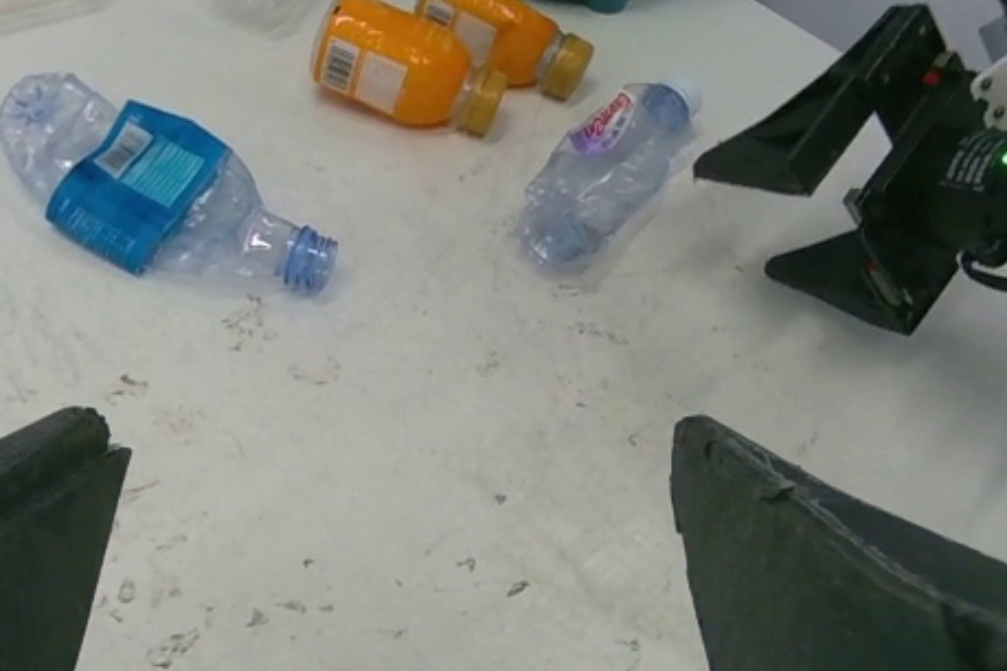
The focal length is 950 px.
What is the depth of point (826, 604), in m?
0.091
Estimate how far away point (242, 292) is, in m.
0.506
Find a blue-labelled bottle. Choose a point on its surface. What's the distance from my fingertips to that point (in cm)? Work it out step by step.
Where the fingertips would meet: pixel (387, 431), depth ≈ 14.9 cm
Blue-labelled bottle: pixel (137, 180), depth ≈ 51.5 cm
Ahead = object depth - fingertip depth = 51.5 - 14.9 = 36.6 cm
Right of the fingertips ≈ -14.9 cm
Down from the fingertips ≈ -9.4 cm
Distance = √(ahead² + right² + down²) = √(36.6² + (-14.9)² + (-9.4)²) = 40.6 cm
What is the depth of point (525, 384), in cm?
48.7
